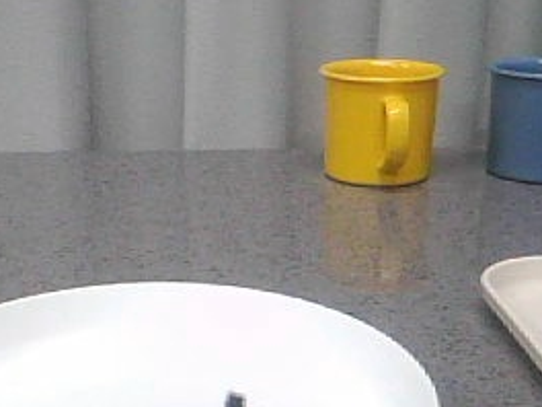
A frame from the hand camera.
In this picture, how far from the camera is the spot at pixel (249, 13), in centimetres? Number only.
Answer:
70.0
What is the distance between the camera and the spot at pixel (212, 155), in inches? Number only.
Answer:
27.9
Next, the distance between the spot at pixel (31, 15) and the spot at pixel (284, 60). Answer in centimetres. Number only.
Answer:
17.6
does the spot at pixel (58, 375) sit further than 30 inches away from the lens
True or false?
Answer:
false
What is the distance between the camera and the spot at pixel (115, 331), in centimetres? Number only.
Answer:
39.5
